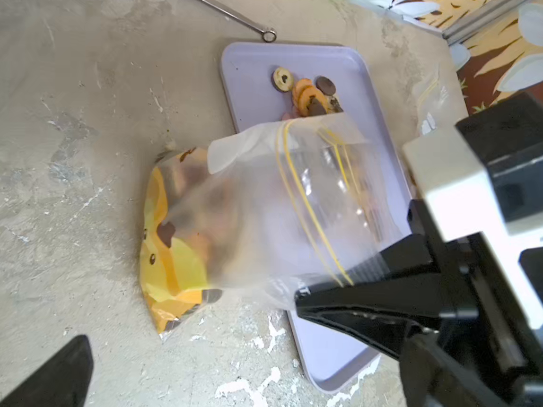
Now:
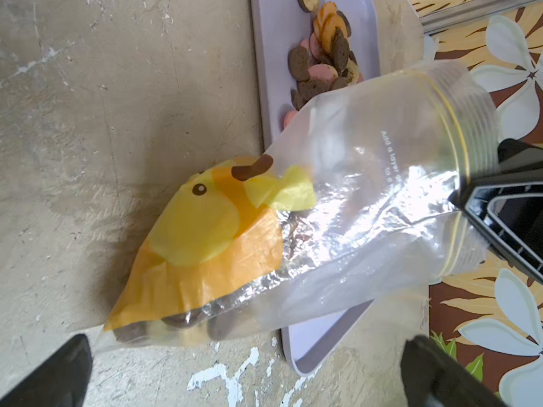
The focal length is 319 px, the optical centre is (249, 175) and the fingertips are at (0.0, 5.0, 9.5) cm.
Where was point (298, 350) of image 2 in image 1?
[319, 373]
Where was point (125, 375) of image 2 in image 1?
[165, 382]
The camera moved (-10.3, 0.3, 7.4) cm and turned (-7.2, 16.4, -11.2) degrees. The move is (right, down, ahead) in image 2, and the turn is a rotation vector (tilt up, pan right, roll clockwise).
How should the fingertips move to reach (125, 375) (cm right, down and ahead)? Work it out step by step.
Match in image 1: (165, 382)
Lens distortion: small
Corrected for the turn = (165, 382) rotated by (7.2, -16.4, 11.2) degrees = (27, 323)
Disparity in x = 27 - 125 = -98 px
Pixels from centre = 27 - 249 = -222 px
Depth = (focal length * move right - pixels from centre * move ahead) / disparity = (319 * (-10.3) - (-222) * 7.4) / (-98) = (-3285.7 - (-1642.8)) / (-98) = -1642.9 / (-98) = 16.8 cm
Right of the camera ~ -6.6 cm
Down from the camera ~ 9.9 cm
From the fingertips = (right, down, depth) - fingertips = (-6.6, 9.9, 16.8) - (0.0, 5.0, 9.5) = (-6.6, 4.9, 7.3) cm
Between the fingers? no
